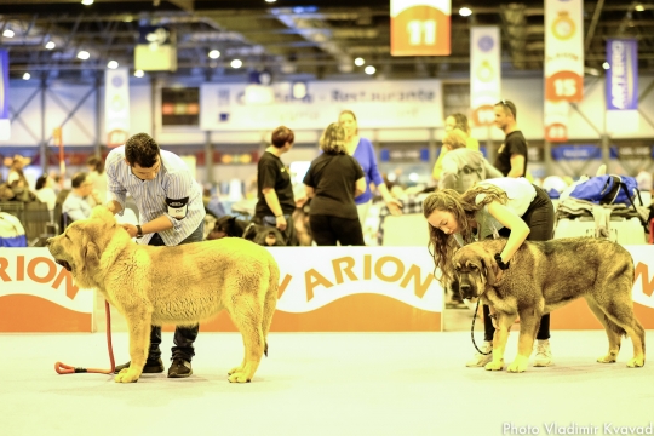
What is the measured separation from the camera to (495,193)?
5596 millimetres

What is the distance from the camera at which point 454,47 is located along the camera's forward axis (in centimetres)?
3000

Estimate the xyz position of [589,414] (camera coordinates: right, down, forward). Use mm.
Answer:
(1179, 885, 4409)

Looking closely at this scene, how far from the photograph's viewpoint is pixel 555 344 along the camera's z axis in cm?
718

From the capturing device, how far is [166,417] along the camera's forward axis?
4469mm

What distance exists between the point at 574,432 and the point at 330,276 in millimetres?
4187

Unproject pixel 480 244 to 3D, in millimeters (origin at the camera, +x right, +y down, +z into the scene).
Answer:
(874, 149, 5602)

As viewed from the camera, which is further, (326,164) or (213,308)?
(326,164)

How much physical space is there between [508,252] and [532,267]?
240 mm

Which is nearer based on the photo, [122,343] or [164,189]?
[164,189]

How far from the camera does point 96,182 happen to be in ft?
46.8

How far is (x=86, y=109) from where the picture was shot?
112 ft

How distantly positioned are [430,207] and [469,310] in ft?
12.8

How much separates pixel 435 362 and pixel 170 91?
2805cm

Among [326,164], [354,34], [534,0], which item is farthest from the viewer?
[354,34]

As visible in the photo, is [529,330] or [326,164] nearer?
[529,330]

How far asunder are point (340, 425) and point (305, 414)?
30cm

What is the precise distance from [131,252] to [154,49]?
16941mm

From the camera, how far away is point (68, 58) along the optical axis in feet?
103

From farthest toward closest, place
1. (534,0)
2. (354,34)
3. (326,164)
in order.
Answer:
(354,34)
(534,0)
(326,164)

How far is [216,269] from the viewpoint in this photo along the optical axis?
214 inches

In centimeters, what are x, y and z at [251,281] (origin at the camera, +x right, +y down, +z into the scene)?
(-42, 35, 540)

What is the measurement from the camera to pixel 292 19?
83.6 ft
